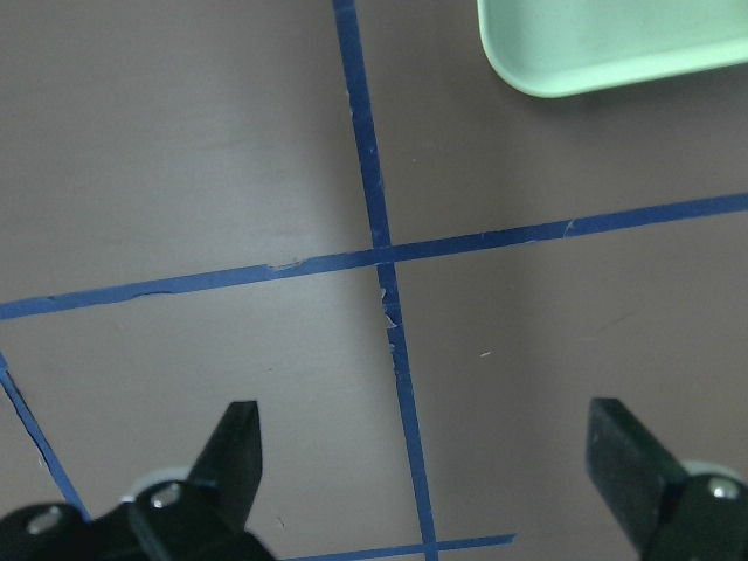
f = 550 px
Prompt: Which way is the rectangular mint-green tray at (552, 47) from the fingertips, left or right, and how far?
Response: 6.3 centimeters to the right

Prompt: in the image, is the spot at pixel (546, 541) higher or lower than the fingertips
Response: Lower

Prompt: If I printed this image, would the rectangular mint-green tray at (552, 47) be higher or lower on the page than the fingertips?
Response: Higher

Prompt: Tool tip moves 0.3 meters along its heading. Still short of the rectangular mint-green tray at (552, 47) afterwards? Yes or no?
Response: No

